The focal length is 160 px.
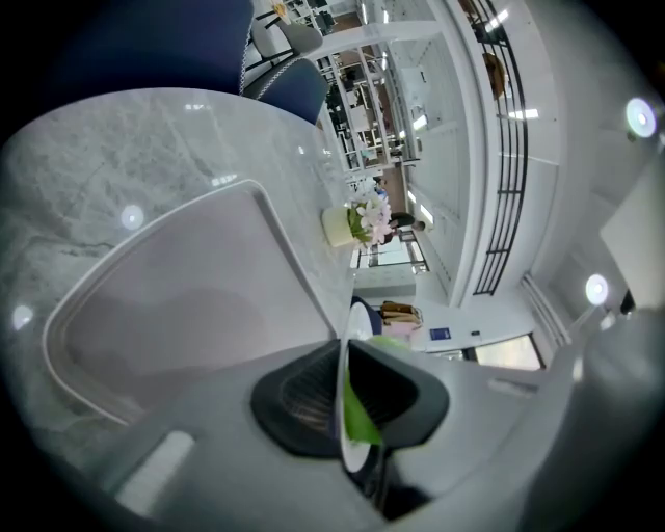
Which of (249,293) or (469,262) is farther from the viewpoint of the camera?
(469,262)

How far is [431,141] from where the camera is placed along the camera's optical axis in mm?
2909

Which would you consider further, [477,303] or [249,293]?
[477,303]

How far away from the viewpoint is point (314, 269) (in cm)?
39.0

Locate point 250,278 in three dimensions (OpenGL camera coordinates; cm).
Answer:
(-11.4, -1.8, -18.7)

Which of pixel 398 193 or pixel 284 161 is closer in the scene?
pixel 284 161

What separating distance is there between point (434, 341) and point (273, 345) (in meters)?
4.24

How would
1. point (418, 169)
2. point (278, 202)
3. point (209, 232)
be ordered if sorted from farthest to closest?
point (418, 169), point (278, 202), point (209, 232)

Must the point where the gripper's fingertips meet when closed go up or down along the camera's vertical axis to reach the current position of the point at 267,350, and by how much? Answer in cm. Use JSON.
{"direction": "down", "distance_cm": 6.9}

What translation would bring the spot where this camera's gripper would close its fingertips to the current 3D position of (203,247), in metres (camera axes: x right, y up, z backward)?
(-0.145, 0.071, -0.020)

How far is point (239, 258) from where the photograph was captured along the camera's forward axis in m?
0.17

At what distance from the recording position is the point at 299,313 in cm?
28.1

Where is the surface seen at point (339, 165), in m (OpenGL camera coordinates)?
(0.003, 0.543, -0.774)

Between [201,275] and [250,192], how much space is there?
0.13 meters

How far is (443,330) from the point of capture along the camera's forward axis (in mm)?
3332

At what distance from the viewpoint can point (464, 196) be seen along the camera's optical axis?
2304 mm

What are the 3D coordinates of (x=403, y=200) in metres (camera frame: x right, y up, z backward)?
(2.450, 2.454, -5.439)

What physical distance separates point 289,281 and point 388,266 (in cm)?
480.6

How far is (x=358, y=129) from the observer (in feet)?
6.26

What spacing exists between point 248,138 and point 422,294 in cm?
487.3

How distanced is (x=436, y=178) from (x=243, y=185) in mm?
4631

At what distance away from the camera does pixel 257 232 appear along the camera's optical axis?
0.660ft

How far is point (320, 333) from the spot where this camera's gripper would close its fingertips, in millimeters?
263

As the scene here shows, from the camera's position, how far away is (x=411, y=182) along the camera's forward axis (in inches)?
196.26

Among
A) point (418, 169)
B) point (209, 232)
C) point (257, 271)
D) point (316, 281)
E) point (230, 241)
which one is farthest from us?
point (418, 169)

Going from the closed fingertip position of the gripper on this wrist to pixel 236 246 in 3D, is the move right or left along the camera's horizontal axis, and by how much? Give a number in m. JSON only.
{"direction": "left", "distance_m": 0.131}

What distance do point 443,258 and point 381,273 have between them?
6.159ft
